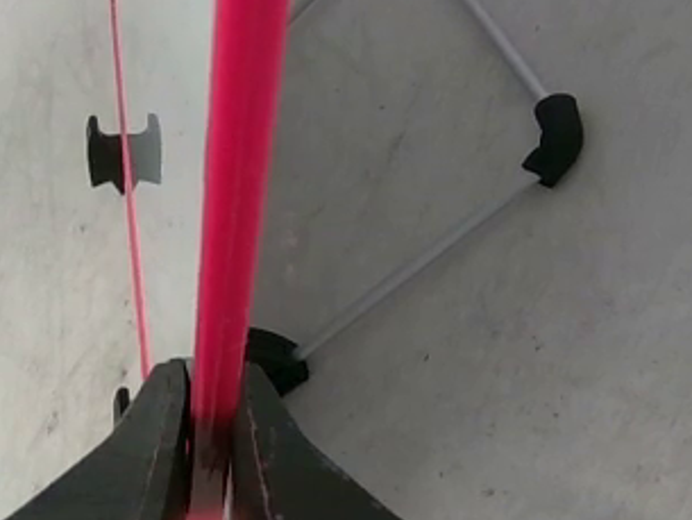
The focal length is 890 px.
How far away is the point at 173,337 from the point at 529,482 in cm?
16.4

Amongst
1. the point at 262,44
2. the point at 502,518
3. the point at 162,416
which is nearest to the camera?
the point at 262,44

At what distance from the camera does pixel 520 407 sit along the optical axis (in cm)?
22.6

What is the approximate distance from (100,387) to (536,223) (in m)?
0.200

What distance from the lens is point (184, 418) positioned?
0.115m

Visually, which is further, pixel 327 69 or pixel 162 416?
pixel 327 69

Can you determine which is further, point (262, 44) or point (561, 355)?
point (561, 355)

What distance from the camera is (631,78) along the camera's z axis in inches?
9.67

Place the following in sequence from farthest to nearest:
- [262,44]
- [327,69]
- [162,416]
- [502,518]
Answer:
[327,69] > [502,518] > [162,416] > [262,44]

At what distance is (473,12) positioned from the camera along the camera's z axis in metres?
0.296

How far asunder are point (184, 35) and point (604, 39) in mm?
232

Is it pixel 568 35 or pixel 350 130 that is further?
pixel 350 130

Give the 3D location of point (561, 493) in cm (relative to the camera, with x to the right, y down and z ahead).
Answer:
(4.9, 5.4, 21.0)

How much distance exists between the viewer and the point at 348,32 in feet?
1.105

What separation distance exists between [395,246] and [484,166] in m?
0.035

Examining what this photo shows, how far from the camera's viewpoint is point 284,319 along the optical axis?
29.5 centimetres

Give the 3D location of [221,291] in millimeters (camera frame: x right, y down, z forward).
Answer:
(-14, 4, 100)

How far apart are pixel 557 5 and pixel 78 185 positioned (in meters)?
0.268

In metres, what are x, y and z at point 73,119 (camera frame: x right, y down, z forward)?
(-0.153, -0.079, 0.485)

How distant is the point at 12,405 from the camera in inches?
15.94

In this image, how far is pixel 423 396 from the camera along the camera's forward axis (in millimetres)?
247

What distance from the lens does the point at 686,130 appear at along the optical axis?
0.229 metres
